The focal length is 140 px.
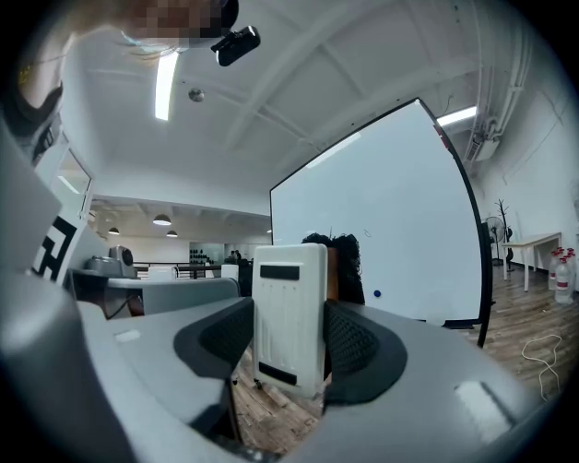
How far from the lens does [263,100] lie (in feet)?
6.229

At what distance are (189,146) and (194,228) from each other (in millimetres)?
4039

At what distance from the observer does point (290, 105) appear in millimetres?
2088

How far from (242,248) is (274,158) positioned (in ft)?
14.513

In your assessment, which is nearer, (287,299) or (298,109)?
(287,299)

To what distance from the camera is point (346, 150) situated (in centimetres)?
68.8

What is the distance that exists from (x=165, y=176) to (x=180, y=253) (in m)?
3.855

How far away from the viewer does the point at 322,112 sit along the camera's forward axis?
2213 millimetres

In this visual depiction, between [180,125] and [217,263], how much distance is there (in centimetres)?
612.4

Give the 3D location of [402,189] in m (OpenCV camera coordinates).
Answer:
(0.475, -0.175, 0.479)

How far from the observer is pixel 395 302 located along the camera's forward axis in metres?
0.472

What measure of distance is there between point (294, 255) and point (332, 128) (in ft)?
11.025

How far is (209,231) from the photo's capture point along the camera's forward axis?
19.329ft

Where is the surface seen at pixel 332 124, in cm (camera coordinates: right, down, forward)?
(90.6, -223.5, 243.5)

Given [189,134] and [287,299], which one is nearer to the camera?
[287,299]

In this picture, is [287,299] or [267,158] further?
[267,158]

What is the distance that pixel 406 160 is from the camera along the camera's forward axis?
0.457 metres

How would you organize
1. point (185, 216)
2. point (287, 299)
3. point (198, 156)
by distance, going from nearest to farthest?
point (287, 299) → point (198, 156) → point (185, 216)

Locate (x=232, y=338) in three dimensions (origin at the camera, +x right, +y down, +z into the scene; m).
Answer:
(-0.034, 0.064, 0.068)

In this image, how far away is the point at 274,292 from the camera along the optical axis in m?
0.090

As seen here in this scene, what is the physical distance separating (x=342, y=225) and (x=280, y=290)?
685 mm

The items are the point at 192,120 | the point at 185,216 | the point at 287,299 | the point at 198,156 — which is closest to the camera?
the point at 287,299

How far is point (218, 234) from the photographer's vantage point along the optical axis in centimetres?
608.0
